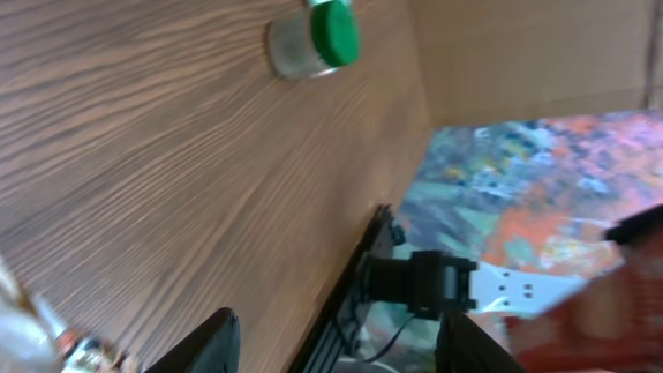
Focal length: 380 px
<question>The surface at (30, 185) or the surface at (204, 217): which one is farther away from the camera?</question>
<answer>surface at (204, 217)</answer>
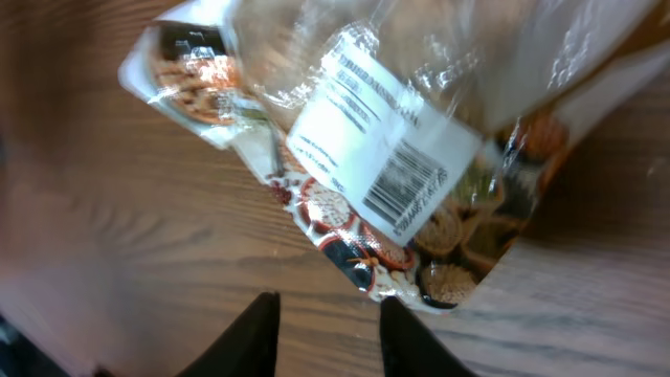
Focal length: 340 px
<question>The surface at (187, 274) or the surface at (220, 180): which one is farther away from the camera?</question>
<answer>surface at (187, 274)</answer>
